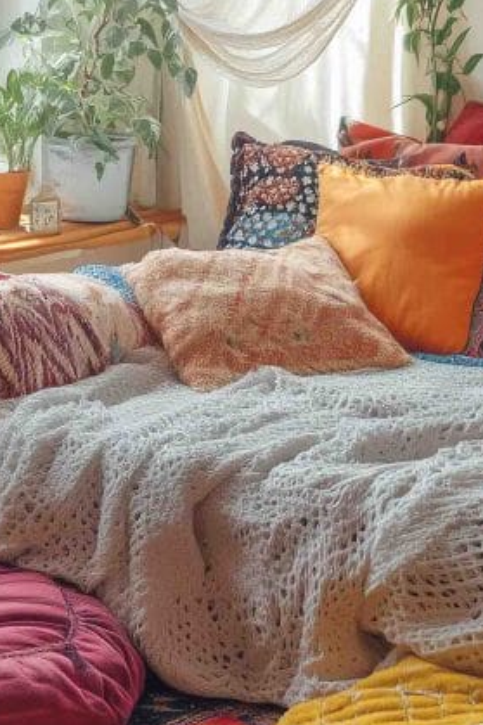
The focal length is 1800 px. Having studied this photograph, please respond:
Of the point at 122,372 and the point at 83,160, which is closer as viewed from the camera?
the point at 122,372

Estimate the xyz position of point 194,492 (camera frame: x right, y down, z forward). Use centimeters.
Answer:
(-8, 21, 294)

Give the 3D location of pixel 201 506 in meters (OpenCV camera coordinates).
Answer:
(-0.06, 0.23, 2.98)

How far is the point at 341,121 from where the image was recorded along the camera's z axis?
429 centimetres

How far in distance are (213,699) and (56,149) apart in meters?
1.84

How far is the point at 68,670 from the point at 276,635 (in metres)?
0.38

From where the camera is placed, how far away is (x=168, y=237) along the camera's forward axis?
4.61 metres

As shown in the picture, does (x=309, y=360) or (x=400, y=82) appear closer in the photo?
(x=309, y=360)

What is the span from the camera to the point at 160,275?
3669 millimetres

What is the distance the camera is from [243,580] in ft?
9.59

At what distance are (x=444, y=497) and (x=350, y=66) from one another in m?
1.91

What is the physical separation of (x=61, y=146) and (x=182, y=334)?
3.31ft

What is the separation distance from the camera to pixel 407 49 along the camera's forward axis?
4.38 meters

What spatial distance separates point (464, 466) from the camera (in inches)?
112

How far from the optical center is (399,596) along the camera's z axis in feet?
9.04

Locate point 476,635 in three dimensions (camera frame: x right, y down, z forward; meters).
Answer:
(0.34, 0.39, 2.66)

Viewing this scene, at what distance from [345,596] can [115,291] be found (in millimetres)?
1074

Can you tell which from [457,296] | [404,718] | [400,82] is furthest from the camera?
[400,82]

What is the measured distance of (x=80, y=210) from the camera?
4.43 metres

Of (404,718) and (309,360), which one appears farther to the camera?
(309,360)

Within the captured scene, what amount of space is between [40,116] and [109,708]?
198 centimetres

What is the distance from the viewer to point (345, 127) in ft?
13.9

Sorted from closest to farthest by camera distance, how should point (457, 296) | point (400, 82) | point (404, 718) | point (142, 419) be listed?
1. point (404, 718)
2. point (142, 419)
3. point (457, 296)
4. point (400, 82)
